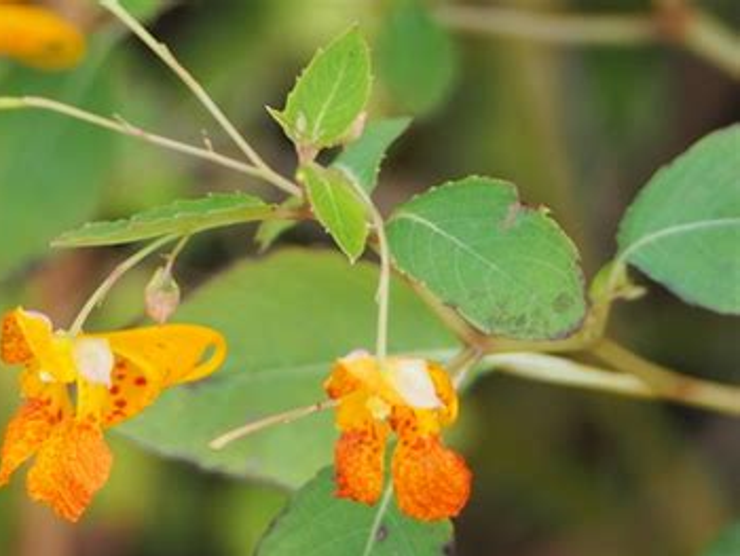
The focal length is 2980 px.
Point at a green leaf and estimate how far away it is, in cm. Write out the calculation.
Location: (280, 360)
Opposite edges: (161, 453), (377, 280)
Size in the image = √((377 - 161)² + (453 - 280)²) = 277 px
Actual size ≈ 3.5 cm
Distance from the camera = focal length · actual size / size in the image = 2980 · 3.5 / 277 = 37.7 cm
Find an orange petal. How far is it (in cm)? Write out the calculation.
Location: (172, 351)
Opposite edges: (96, 335), (223, 356)
Size in the image = √((223 - 96)² + (356 - 335)²) = 129 px
Actual size ≈ 1.5 cm
Distance from the camera = focal length · actual size / size in the image = 2980 · 1.5 / 129 = 34.7 cm
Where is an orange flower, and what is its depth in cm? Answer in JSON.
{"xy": [94, 398], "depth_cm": 32.9}
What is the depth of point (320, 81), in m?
0.325
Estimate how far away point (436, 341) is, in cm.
38.4
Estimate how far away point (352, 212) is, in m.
0.317
